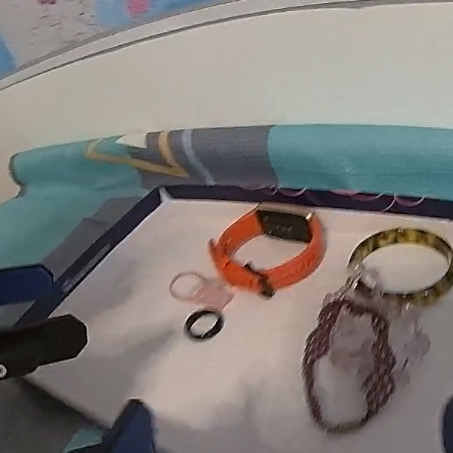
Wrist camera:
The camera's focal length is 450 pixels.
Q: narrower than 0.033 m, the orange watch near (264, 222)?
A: no
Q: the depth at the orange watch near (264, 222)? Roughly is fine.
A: Close to 0.29 m.
